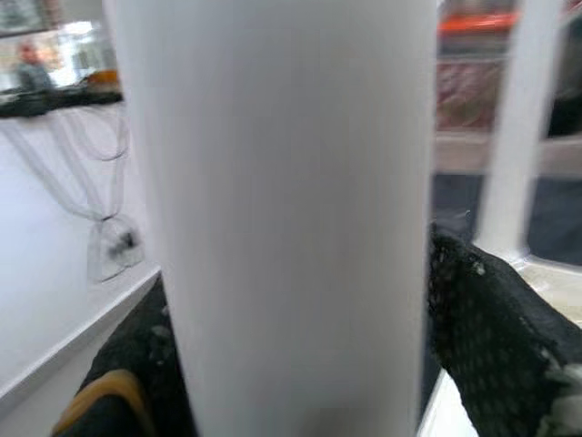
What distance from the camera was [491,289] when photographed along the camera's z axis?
67 millimetres

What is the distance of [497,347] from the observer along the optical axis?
0.207 feet

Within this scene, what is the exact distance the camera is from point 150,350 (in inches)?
2.41

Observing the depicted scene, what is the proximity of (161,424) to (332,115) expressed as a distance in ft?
0.184

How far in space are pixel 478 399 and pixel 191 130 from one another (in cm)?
6.8

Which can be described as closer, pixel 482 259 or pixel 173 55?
pixel 173 55

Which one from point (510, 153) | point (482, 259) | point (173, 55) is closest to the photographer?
point (173, 55)

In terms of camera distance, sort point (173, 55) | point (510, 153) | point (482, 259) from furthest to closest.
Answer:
1. point (510, 153)
2. point (482, 259)
3. point (173, 55)

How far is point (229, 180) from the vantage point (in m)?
0.051

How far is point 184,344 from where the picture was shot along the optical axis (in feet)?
0.200

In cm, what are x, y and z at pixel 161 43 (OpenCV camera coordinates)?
(-1.7, -2.2, 4.7)

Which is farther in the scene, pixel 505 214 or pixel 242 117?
pixel 505 214

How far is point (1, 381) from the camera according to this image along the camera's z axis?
3.848 ft

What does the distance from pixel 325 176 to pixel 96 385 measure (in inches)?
1.86

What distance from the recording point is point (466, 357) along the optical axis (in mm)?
69

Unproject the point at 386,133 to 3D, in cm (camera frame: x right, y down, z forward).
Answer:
(1.3, -1.1, 5.1)

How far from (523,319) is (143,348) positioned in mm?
63

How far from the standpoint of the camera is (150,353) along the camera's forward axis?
0.061 metres

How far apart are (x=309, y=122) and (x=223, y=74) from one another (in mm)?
13

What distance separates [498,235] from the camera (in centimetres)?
36.2

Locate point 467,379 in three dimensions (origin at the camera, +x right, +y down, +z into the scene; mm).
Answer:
(34, 31, 69)

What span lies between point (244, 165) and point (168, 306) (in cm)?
3.0

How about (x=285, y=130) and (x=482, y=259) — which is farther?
(x=482, y=259)
